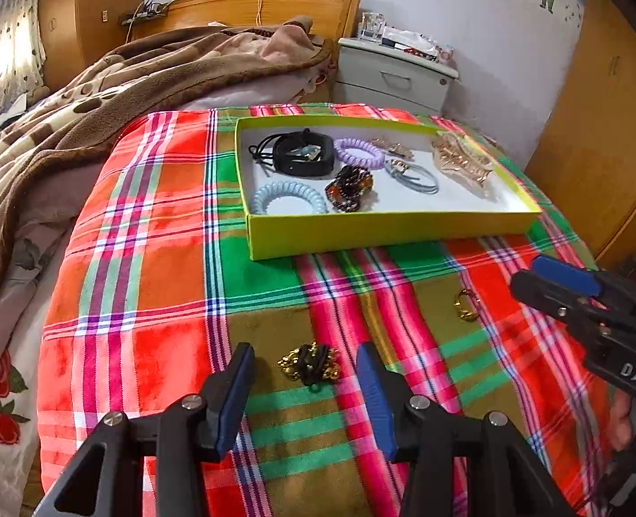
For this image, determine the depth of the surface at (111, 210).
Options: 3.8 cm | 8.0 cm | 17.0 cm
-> 17.0 cm
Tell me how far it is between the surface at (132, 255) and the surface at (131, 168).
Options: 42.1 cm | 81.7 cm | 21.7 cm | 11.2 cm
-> 11.2 cm
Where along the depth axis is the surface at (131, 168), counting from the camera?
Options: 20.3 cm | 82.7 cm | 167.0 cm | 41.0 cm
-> 20.3 cm
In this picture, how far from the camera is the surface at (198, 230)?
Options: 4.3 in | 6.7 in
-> 6.7 in
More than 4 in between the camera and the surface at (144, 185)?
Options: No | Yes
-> Yes
